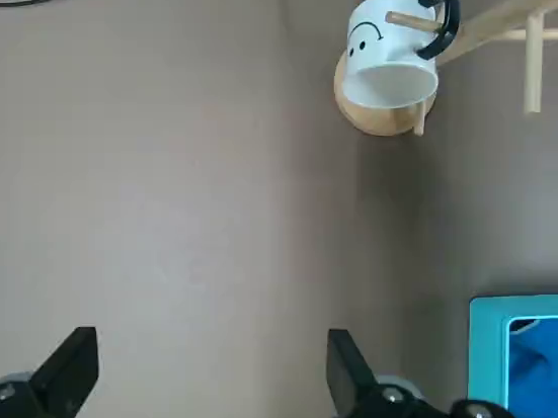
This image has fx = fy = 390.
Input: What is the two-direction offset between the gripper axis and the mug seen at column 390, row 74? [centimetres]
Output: Go 15.7cm right and 15.2cm up.
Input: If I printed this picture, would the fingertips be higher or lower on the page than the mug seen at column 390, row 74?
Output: In the picture, the fingertips appear lower than the mug seen at column 390, row 74.
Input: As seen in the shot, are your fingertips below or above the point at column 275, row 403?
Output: In the shot, the fingertips are above the point at column 275, row 403.
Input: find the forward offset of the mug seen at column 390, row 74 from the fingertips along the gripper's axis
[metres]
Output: I'd say 0.256m.
